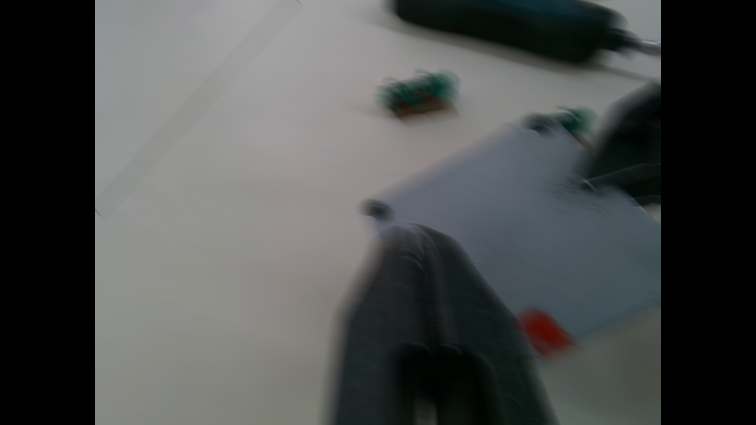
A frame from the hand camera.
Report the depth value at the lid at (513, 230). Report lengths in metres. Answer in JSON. {"answer_m": 0.112}
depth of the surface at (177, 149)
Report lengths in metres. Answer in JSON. {"answer_m": 0.222}
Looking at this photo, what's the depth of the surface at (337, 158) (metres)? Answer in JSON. {"answer_m": 0.219}
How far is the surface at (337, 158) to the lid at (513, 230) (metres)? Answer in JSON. {"answer_m": 0.134}
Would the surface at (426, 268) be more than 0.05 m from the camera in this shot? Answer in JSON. {"answer": true}
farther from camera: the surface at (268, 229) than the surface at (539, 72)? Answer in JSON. {"answer": false}
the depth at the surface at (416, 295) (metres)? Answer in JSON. {"answer_m": 0.067}
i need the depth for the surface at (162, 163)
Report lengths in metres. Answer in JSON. {"answer_m": 0.217}
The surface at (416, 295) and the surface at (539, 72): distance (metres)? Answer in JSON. {"answer_m": 0.258}
